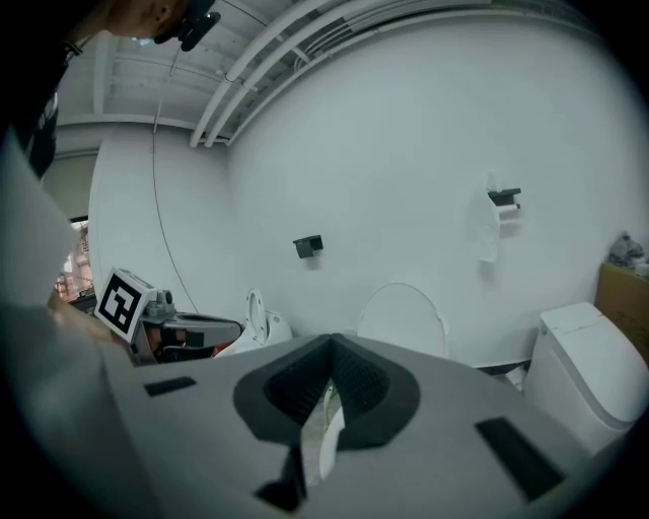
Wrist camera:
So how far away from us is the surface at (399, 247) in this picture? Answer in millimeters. 802 millimeters.
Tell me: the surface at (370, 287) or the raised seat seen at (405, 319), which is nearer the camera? The raised seat seen at (405, 319).
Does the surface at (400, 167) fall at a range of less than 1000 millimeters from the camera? Yes.
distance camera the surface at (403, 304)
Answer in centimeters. 53.6 centimeters.
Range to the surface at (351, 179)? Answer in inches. 34.0 inches.
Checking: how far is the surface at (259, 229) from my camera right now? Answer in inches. 56.1 inches.
